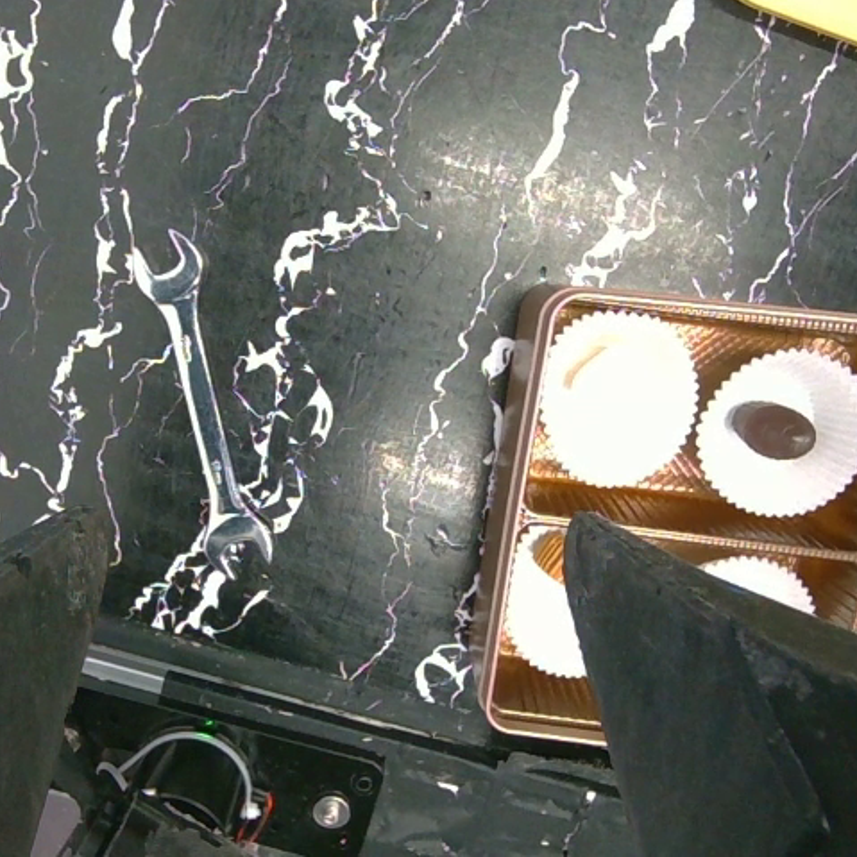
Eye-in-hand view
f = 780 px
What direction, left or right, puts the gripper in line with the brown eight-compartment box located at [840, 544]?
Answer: right
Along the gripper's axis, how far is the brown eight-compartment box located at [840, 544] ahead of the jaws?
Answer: about 9.6 centimeters
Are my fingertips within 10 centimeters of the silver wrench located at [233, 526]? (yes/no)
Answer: no
